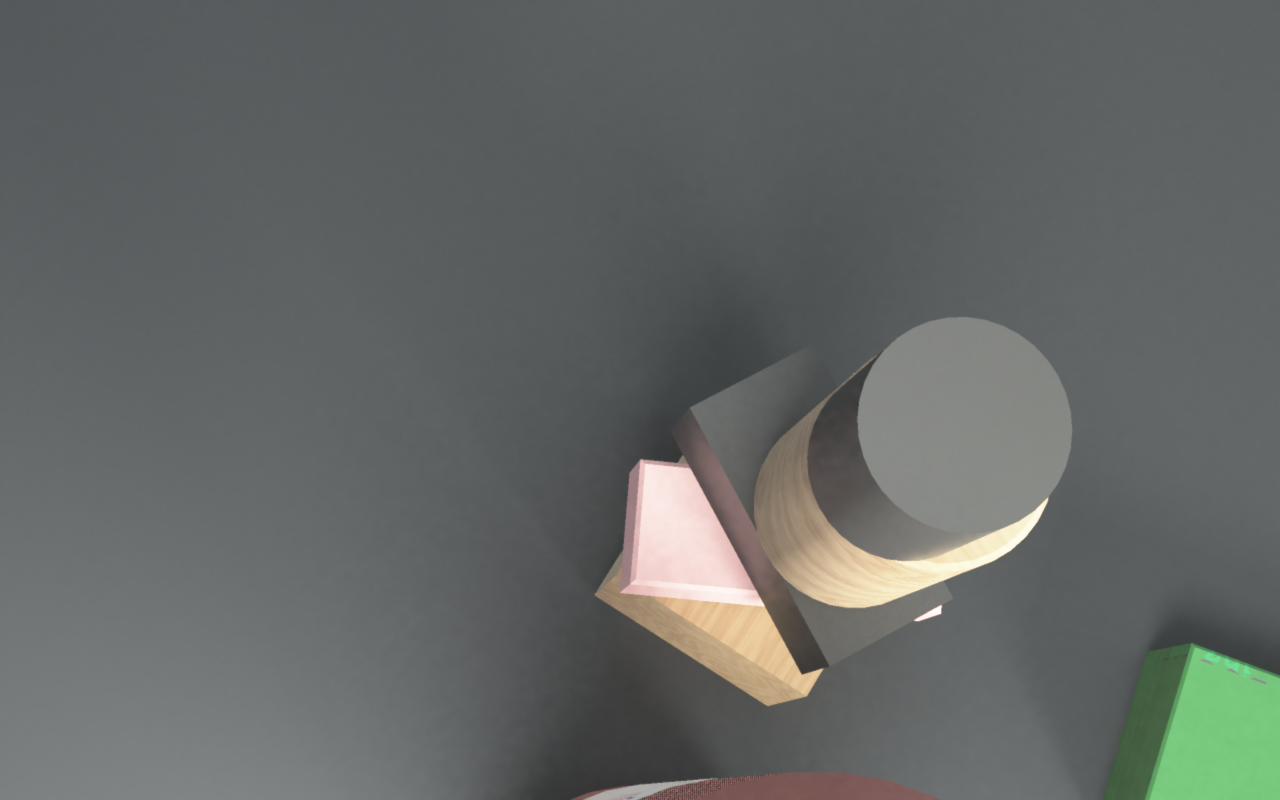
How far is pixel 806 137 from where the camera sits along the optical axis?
0.609m

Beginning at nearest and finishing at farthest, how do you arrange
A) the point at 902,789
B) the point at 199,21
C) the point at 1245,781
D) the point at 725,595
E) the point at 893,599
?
the point at 902,789 < the point at 893,599 < the point at 725,595 < the point at 1245,781 < the point at 199,21

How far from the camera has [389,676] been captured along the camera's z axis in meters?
0.572

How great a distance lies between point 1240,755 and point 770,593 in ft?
0.457

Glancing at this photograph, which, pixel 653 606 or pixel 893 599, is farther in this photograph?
pixel 653 606

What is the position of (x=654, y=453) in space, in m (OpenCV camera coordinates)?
(0.004, 0.014, 0.590)

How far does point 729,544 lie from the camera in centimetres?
51.2

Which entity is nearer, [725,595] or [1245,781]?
[725,595]

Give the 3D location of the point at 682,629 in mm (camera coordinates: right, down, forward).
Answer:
(10, 54, 548)

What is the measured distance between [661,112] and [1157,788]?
8.35 inches

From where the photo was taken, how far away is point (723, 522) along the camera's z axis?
0.508m

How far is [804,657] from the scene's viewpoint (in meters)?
0.497

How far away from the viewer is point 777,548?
467 millimetres

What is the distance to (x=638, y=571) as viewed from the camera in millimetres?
508

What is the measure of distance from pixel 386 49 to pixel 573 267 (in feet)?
0.246

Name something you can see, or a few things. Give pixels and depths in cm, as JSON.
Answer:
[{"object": "cylinder", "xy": [940, 440], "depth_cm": 36.6}]

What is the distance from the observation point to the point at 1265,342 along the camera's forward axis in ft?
2.016
